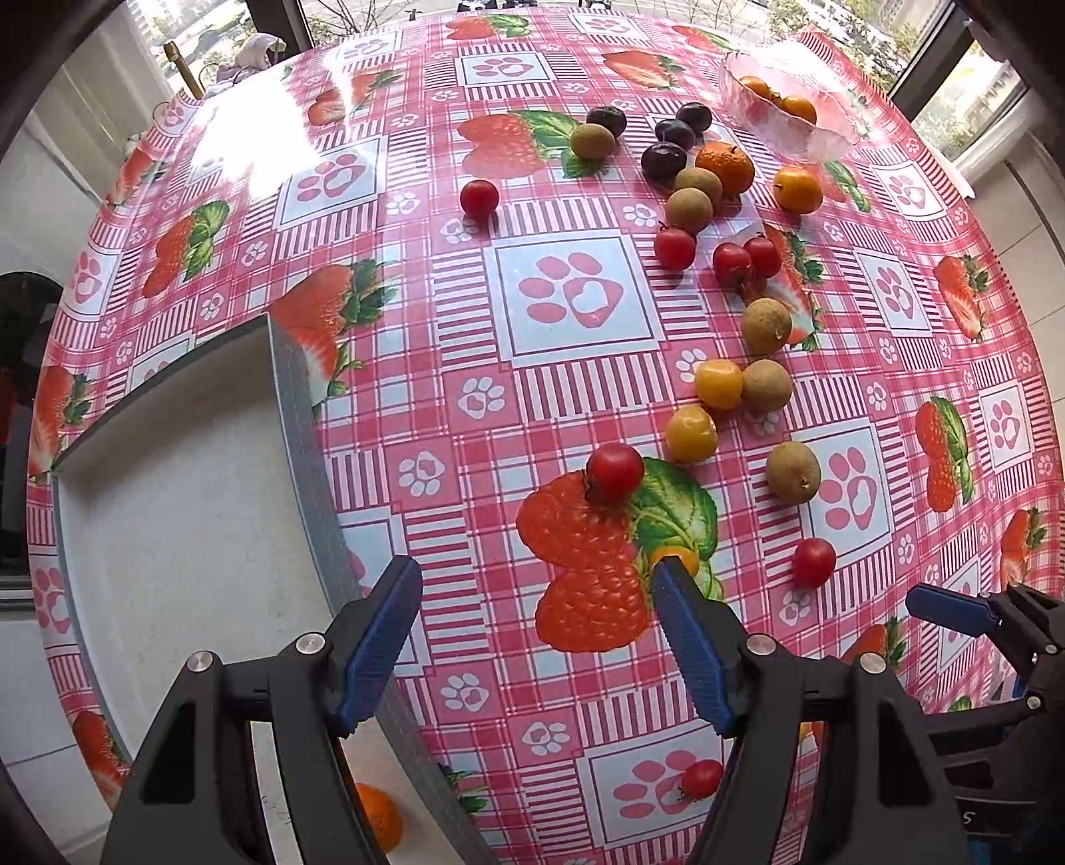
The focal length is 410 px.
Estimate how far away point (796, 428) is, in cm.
17.6
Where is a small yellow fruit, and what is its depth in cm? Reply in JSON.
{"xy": [689, 430], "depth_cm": 15.4}
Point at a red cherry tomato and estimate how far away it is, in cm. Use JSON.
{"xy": [815, 557], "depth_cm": 14.8}
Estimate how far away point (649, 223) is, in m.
0.194
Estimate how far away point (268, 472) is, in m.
0.159
